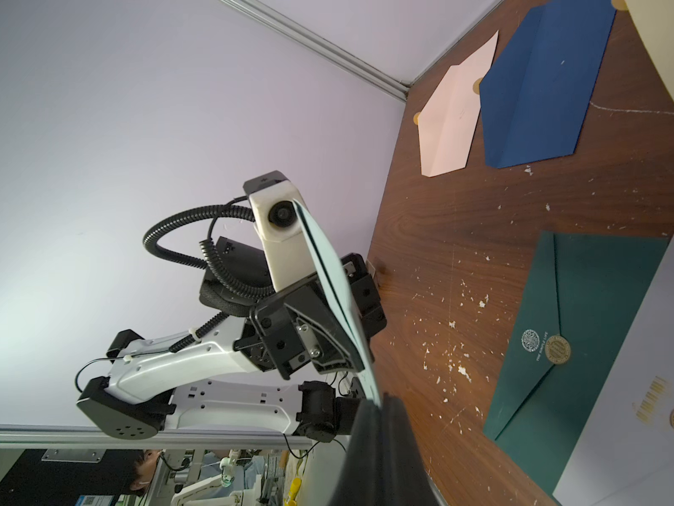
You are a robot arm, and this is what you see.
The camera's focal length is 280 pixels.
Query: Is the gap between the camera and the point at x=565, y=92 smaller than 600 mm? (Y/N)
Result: Y
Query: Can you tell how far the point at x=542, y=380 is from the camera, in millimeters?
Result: 270 mm
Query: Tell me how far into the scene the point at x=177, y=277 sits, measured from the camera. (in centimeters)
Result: 76.8 cm
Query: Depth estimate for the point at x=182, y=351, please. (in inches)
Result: 15.1 in
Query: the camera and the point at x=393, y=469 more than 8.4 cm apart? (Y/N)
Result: N
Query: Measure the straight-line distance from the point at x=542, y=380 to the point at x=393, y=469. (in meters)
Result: 0.302 m
